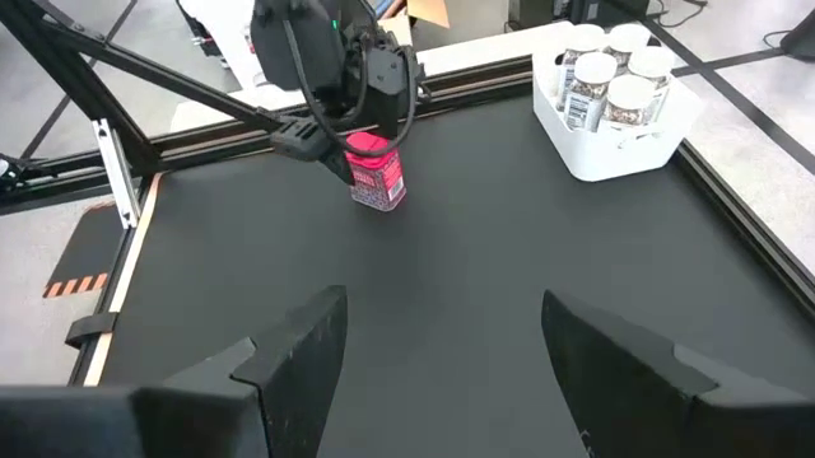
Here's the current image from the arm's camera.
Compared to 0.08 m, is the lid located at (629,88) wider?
No
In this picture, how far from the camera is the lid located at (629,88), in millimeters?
449 mm, roughly.
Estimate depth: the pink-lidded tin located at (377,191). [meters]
About 0.508 m.
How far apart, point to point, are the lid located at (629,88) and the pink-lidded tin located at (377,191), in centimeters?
The distance is about 30.7 cm.
